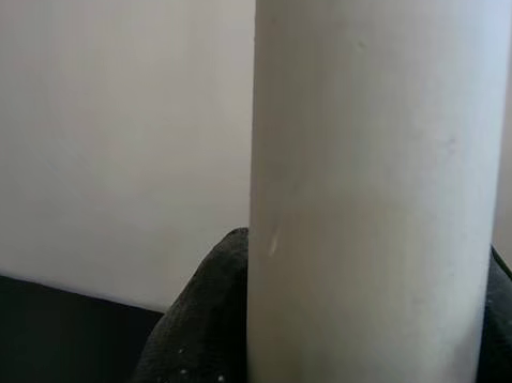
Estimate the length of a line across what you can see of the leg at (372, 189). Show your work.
Physical span ~ 3.4 cm
Opposite edges: (251, 186), (496, 193)
Span in pixels = sqrt((496 - 251)**2 + (193 - 186)**2) = 245 px
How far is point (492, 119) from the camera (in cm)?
5.8
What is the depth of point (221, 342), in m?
0.060
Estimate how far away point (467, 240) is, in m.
0.058
